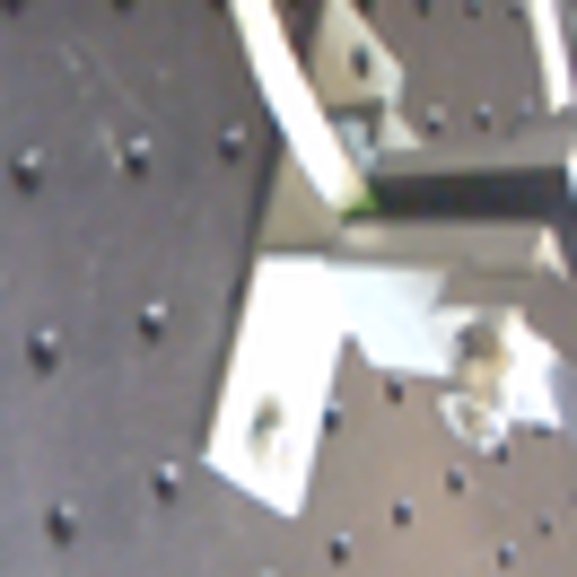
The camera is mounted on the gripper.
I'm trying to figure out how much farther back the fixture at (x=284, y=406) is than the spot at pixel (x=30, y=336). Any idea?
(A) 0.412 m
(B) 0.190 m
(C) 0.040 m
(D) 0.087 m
C
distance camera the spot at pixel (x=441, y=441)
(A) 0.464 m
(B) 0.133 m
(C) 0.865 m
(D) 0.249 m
D
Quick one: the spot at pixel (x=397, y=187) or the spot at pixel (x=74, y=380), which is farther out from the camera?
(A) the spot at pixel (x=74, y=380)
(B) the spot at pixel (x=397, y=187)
A
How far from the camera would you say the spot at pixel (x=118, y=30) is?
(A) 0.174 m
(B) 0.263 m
A
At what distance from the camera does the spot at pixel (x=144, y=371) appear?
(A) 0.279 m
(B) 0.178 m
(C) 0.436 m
B
